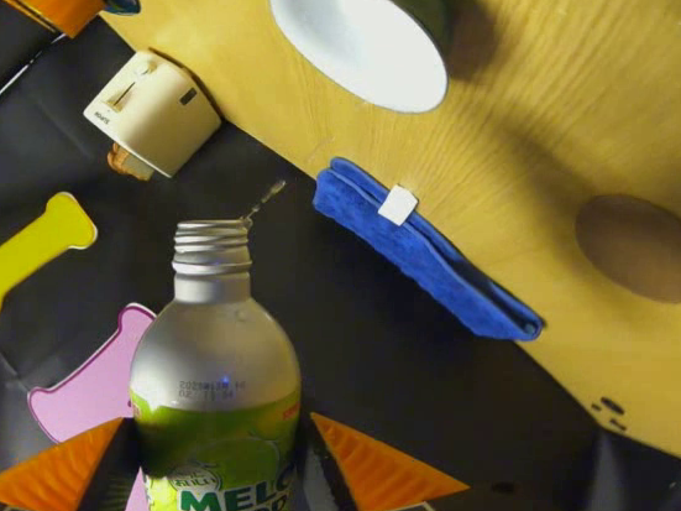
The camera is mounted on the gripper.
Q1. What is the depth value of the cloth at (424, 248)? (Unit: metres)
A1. It's roughly 0.466 metres from the lens.

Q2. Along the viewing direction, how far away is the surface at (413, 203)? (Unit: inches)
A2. It's roughly 16.6 inches from the lens.

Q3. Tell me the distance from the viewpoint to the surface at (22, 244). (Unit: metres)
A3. That's 0.543 metres.

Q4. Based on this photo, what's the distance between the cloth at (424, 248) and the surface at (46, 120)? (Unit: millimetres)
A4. I'd say 702 millimetres.

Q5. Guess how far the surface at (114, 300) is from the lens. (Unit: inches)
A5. Around 21.4 inches.

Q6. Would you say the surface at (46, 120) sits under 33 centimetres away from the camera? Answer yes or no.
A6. no

